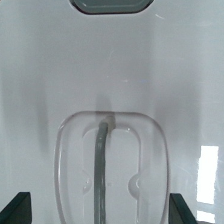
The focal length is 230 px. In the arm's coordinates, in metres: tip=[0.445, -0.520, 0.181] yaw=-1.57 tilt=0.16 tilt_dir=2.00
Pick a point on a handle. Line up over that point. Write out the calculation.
Handle: at (101, 181)
Where the gripper would land: (102, 199)
Error right in the picture ≈ -0.001 m
Error up in the picture ≈ 0.014 m
Picture right, in the arm's axes = (cos(yaw), sin(yaw)) = (cos(-1.57), sin(-1.57)) = (0.001, -1.000)
Picture up, in the arm's axes = (-sin(yaw), cos(yaw)) = (1.000, 0.001)
Move = error right × picture right + error up × picture up = -0.001 × (0.001, -1.000) + 0.014 × (1.000, 0.001) = (0.014, 0.001) m
New position = tip + move = (0.445, -0.520) + (0.014, 0.001) = (0.459, -0.519) m
Distance to move = √(0.014² + 0.001²) = 0.014 m
Already lined up (within 0.02 m)? 0.014 < 0.02, so yes
